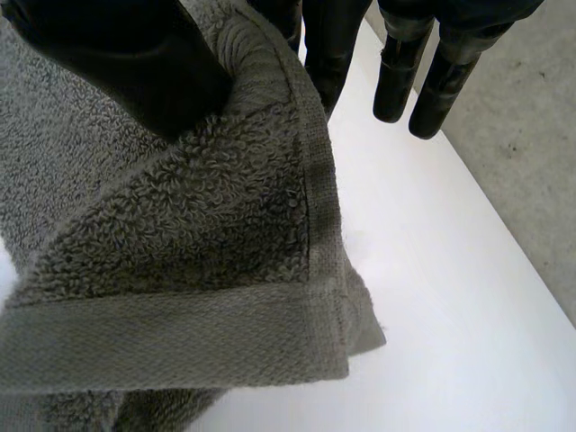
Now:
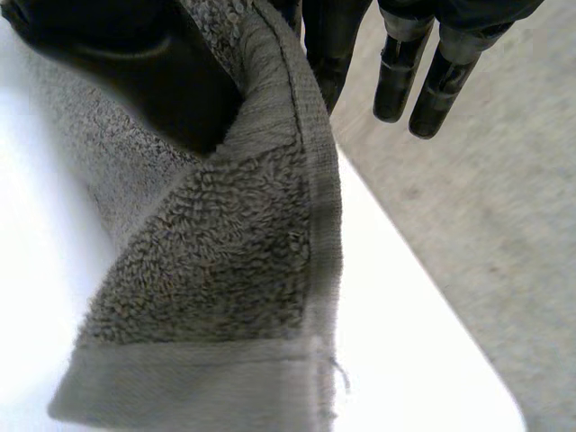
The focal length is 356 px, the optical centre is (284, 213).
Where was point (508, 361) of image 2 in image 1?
out of view
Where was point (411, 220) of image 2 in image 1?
[506, 183]
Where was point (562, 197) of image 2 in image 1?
out of view
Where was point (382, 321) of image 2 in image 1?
[476, 306]
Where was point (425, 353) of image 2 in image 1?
[525, 344]
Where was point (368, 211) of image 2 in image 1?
[454, 171]
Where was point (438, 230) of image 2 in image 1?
[541, 197]
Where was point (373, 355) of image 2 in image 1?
[469, 348]
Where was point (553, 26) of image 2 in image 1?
out of view
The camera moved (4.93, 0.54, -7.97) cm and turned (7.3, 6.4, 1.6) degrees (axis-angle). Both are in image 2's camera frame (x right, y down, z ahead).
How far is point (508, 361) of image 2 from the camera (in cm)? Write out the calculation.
In image 1: out of view, so can't triangulate
Estimated depth ≈ 62.7 cm
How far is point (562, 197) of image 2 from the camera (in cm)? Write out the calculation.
In image 1: out of view, so can't triangulate
Estimated depth ≈ 56.5 cm
